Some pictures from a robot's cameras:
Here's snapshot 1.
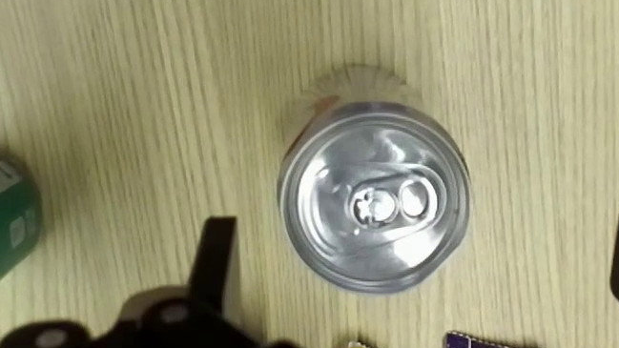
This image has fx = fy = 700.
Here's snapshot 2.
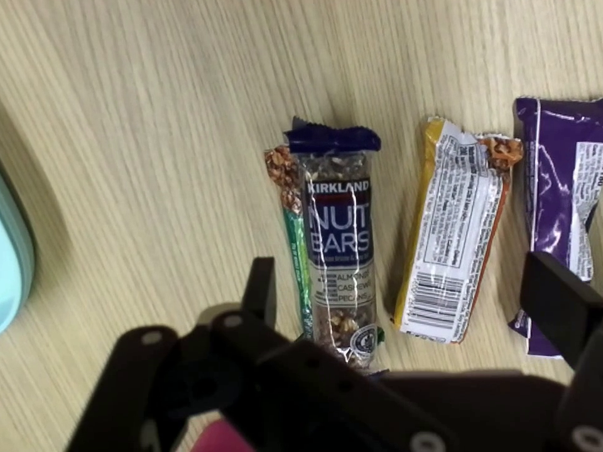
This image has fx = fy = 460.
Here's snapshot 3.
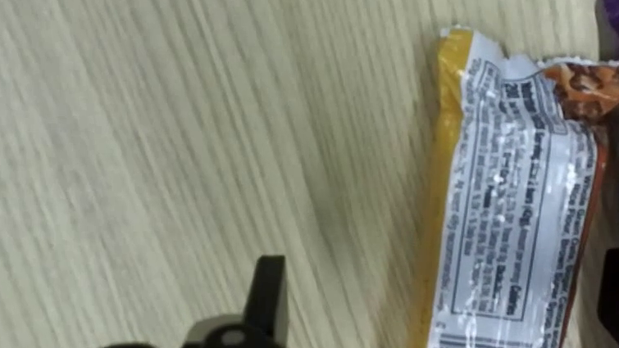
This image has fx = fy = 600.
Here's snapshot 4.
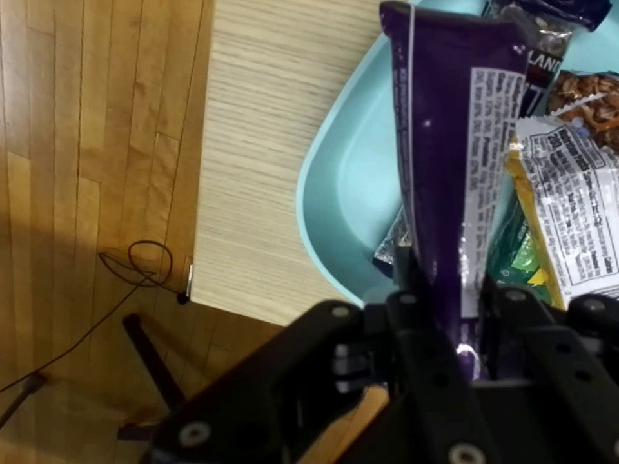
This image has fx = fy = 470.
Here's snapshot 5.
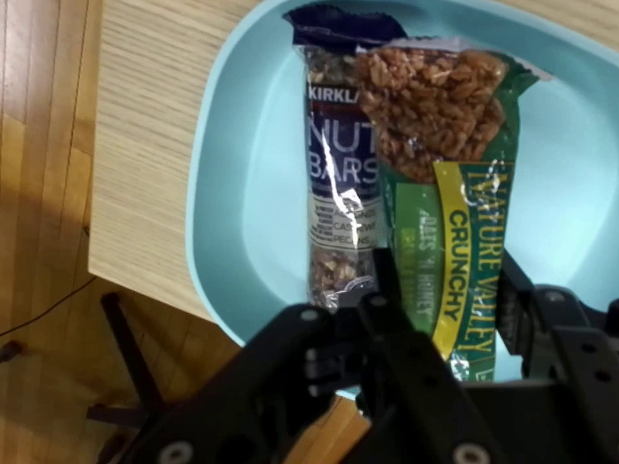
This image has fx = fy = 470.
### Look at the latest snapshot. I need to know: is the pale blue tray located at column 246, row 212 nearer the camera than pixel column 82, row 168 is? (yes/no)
Yes.

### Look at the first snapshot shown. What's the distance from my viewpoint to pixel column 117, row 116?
0.29 m.

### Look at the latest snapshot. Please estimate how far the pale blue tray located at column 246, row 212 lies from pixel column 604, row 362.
0.17 m.

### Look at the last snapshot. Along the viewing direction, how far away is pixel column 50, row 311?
1.47 m.

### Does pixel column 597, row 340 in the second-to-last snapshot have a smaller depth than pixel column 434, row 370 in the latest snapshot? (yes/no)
No.

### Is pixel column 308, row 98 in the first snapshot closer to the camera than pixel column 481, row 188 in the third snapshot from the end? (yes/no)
No.

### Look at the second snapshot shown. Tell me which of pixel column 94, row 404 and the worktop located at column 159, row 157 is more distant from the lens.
The worktop located at column 159, row 157.

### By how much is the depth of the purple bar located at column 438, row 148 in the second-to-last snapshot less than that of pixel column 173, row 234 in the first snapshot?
0.19 m.

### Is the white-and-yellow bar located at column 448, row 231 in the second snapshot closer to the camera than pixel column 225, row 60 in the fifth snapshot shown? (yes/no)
No.

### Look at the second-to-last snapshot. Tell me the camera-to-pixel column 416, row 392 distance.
0.08 m.

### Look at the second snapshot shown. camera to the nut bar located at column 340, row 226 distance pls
0.23 m.

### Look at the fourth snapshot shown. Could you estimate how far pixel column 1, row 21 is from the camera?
1.04 m.

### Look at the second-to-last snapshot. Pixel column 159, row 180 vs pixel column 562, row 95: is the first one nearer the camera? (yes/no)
No.

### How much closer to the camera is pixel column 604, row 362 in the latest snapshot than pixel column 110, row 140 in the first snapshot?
0.21 m.

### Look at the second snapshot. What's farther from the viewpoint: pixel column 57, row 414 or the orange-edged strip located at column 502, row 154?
Pixel column 57, row 414.

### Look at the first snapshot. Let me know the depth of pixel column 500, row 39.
0.29 m.

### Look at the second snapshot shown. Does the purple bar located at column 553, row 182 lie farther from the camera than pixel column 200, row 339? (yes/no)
Yes.

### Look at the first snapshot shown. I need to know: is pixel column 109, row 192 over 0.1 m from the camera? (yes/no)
Yes.

